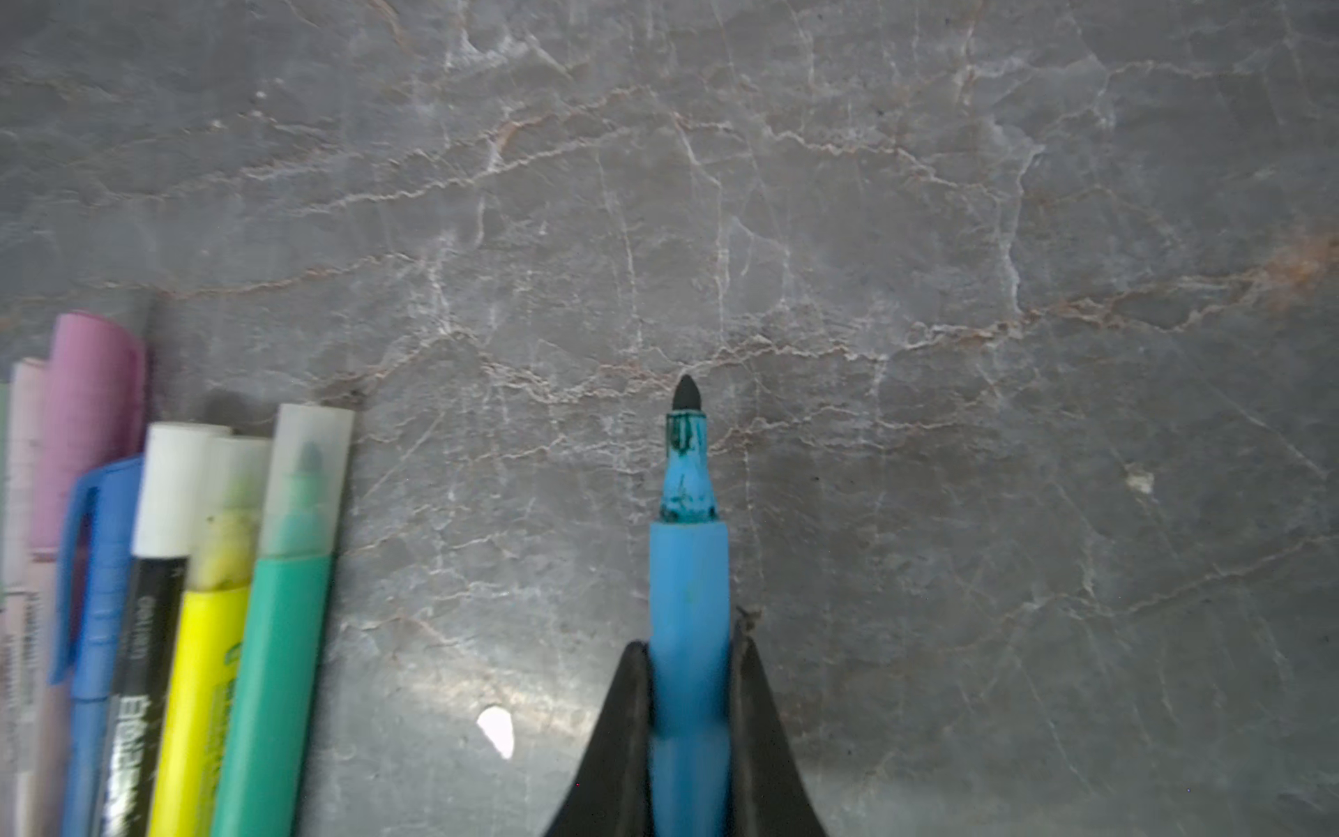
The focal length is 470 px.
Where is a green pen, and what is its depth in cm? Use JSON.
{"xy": [290, 582], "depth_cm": 11.7}
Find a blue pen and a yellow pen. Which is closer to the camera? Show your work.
Blue pen: pixel (690, 538), depth ≈ 8.7 cm
Yellow pen: pixel (234, 475), depth ≈ 12.1 cm
Compare the depths: 8.7 < 12.1
Closer to the camera: blue pen
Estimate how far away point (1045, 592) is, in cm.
10.9
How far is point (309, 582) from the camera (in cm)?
12.0
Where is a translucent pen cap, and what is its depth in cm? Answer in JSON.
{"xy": [314, 434], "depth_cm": 12.0}
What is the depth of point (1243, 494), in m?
0.11
